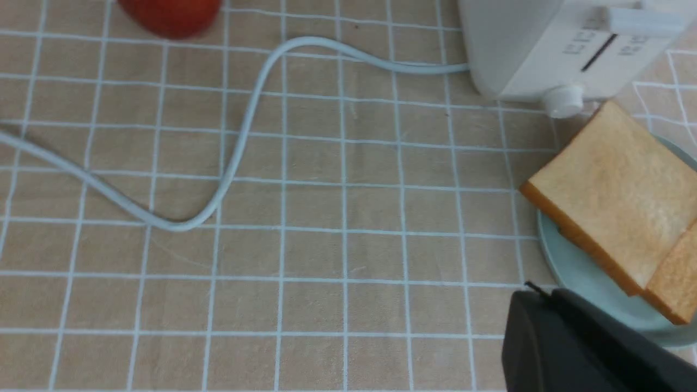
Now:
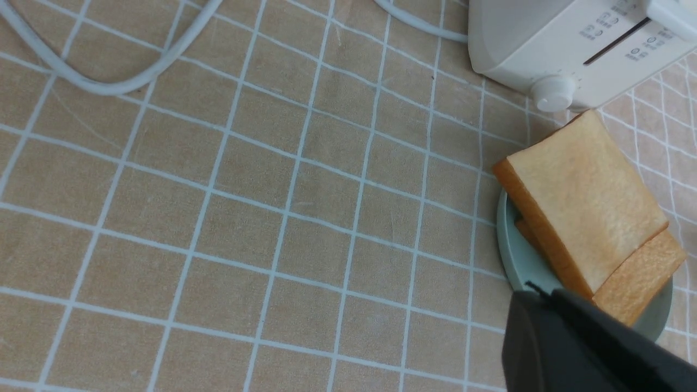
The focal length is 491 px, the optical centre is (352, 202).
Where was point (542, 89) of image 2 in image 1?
[550, 101]
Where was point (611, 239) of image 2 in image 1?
[654, 226]
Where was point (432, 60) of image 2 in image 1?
[442, 98]
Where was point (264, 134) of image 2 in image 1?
[312, 219]
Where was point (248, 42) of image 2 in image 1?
[281, 147]
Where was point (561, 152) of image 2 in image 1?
[584, 157]
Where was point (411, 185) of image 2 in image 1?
[448, 224]
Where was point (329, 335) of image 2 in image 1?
[403, 373]
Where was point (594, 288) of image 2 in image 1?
[644, 283]
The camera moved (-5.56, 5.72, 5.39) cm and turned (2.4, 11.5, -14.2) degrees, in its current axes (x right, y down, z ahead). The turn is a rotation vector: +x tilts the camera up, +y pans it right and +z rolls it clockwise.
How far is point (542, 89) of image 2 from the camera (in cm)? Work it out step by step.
Match in image 1: (550, 101)
Lens distortion: small
Without the rotation = (550, 101) rotated by (-2.4, -11.5, 14.2) degrees = (457, 164)
Parallax in x = 457 - 542 = -85 px
Pixels from centre = 457 - 352 = 105 px
Depth = (focal length * move right - pixels from centre * move ahead) / parallax = (491 * (-5.56) - 105 * 5.39) / (-85) = (-2729.96 - 565.95) / (-85) = -3295.91 / (-85) = 38.8 cm
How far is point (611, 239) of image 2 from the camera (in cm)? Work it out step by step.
Match in image 1: (654, 226)
Lens distortion: small
Without the rotation = (654, 226) rotated by (-2.4, -11.5, 14.2) degrees = (518, 299)
Parallax in x = 518 - 611 = -93 px
Pixels from centre = 518 - 352 = 166 px
Depth = (focal length * move right - pixels from centre * move ahead) / parallax = (491 * (-5.56) - 166 * 5.39) / (-93) = (-2729.96 - 894.74) / (-93) = -3624.7 / (-93) = 39.0 cm
